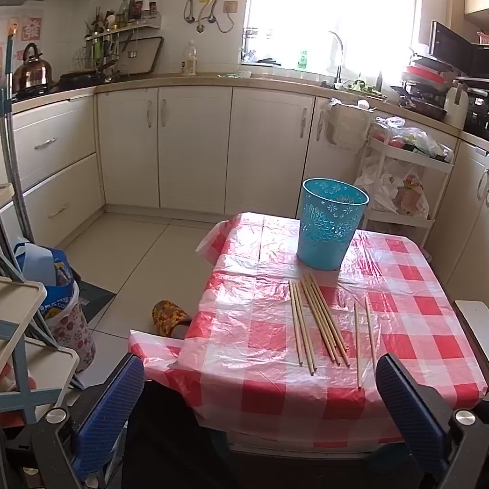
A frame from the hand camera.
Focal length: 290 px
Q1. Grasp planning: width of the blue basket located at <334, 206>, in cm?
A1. About 10.9 cm

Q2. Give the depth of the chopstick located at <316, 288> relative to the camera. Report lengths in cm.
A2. About 53.1 cm

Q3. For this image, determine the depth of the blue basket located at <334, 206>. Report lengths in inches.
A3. About 19.1 in

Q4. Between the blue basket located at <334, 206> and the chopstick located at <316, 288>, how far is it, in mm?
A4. About 156 mm

